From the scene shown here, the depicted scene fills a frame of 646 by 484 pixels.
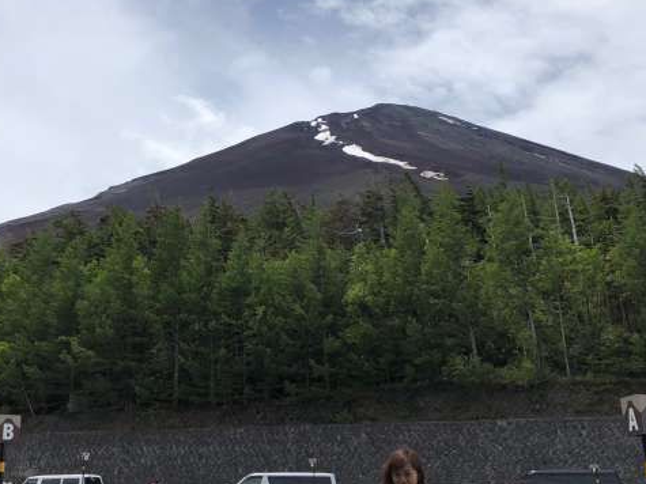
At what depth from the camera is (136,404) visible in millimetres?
45835

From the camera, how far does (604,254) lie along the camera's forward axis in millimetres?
44334

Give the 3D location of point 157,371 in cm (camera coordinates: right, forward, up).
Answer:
(-970, 4580, -756)

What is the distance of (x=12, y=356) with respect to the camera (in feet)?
152

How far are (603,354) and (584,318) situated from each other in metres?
3.79

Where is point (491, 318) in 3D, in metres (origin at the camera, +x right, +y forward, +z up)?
(8.48, 40.88, -3.84)

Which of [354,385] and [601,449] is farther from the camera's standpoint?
[354,385]

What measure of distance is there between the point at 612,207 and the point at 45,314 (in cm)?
4435

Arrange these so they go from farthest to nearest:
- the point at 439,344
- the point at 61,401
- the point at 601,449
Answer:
the point at 61,401 → the point at 439,344 → the point at 601,449

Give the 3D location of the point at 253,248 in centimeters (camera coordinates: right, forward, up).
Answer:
(-452, 5072, -39)

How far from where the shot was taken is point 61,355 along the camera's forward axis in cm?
4438

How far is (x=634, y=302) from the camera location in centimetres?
4314

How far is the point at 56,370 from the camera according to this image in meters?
46.6

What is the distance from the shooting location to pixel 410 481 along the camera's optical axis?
4.73 meters

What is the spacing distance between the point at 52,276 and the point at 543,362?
103ft

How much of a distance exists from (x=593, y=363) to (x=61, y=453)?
92.5 feet

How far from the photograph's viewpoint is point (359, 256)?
4499 cm

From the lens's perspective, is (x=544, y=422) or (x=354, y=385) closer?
(x=544, y=422)

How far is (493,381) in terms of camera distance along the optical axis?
39036mm

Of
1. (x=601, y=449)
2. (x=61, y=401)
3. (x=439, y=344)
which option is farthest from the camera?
(x=61, y=401)

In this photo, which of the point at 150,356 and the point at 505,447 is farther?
the point at 150,356

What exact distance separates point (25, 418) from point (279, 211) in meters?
32.7

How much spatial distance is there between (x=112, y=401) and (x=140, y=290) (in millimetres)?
6795
